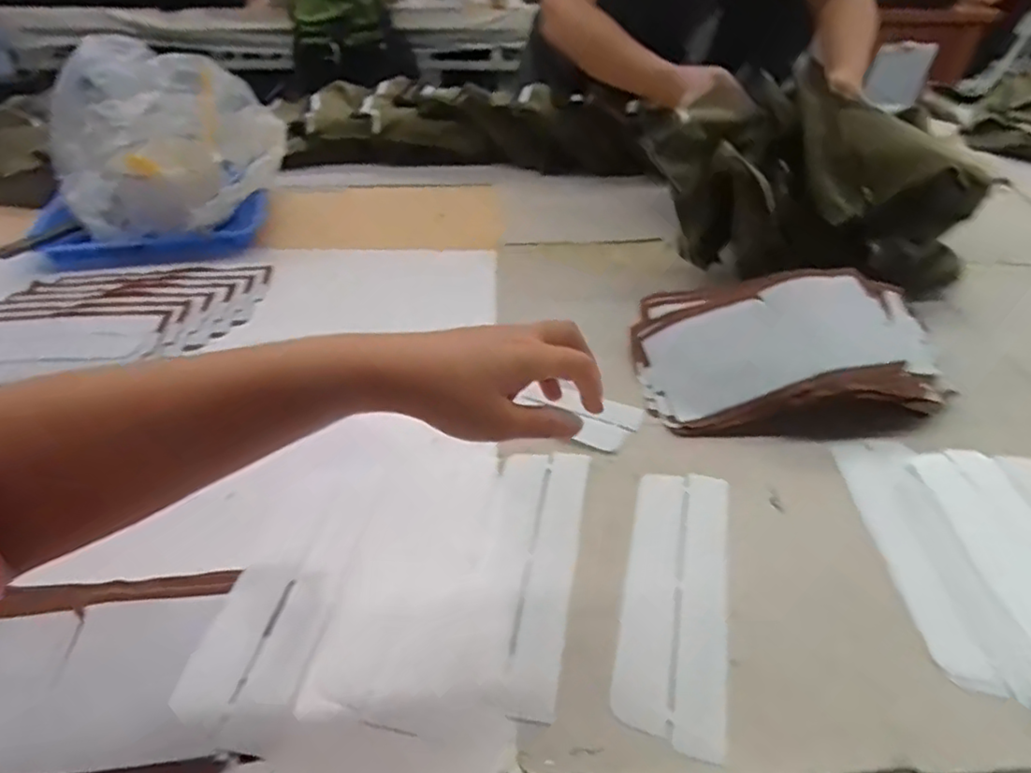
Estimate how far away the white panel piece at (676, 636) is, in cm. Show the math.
Edge pixels: (691, 474), (685, 755)
Actual size ~ 20.0 cm
Size in the image = sqrt((691 - 685)**2 + (755 - 474)**2) = 281 px
Focal length ~ 640 px
Distance from the camera = focal length * actual size / size in the image = 640 * 20.0 / 281 = 45.6 cm
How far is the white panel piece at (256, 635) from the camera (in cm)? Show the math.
Edge pixels: (286, 564), (211, 726)
Actual size ~ 11.6 cm
Size in the image = sqrt((286 - 211)**2 + (726 - 564)**2) = 179 px
Distance from the camera = focal length * actual size / size in the image = 640 * 11.6 / 179 = 41.5 cm
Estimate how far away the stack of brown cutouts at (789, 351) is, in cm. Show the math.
Edge pixels: (632, 362), (927, 337)
Actual size ~ 29.2 cm
Size in the image = sqrt((927 - 632)**2 + (362 - 337)**2) = 296 px
Distance from the camera = focal length * actual size / size in the image = 640 * 29.2 / 296 = 63.1 cm
